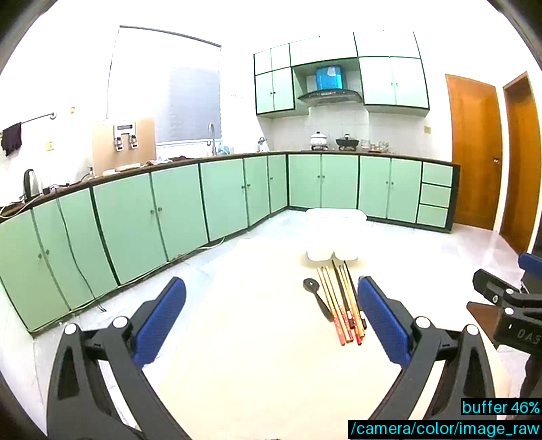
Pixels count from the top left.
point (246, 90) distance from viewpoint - 2.50 m
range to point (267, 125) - 3.01 m
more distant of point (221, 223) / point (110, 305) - Point (221, 223)
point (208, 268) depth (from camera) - 1.46 m
